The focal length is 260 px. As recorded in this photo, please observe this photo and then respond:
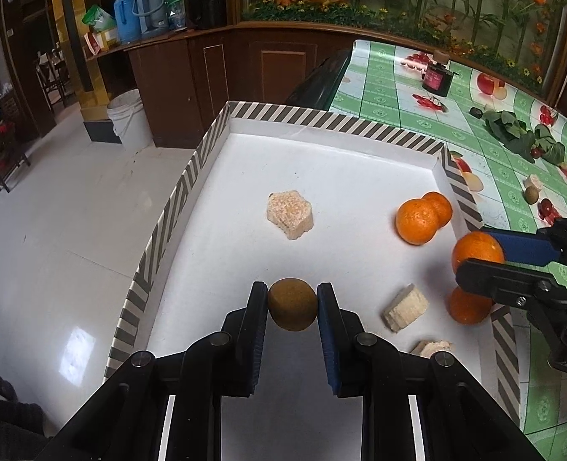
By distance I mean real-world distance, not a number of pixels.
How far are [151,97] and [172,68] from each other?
0.257 m

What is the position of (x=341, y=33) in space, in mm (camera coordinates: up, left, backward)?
(896, -258, -914)

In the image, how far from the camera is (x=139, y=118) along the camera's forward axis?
136.7 cm

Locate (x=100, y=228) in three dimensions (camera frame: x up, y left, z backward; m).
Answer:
(0.008, 0.972, -1.132)

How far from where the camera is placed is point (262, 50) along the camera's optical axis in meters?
1.070

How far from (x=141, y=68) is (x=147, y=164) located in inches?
23.73

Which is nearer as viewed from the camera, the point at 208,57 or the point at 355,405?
the point at 355,405

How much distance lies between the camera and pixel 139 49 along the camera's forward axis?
3.161 feet

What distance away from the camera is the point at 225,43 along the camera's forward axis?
3.404ft

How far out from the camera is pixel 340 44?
96.2cm

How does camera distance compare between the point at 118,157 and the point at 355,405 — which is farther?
the point at 118,157

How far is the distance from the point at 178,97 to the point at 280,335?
1449 millimetres

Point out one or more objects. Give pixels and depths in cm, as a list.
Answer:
- kiwi [293,304]: 10.8 cm

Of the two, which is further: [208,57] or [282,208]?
[208,57]

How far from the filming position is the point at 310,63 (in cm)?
108.4

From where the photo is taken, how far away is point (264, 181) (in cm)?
20.9

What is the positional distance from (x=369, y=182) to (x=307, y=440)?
0.202 meters

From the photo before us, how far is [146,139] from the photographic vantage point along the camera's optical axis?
4.927 feet
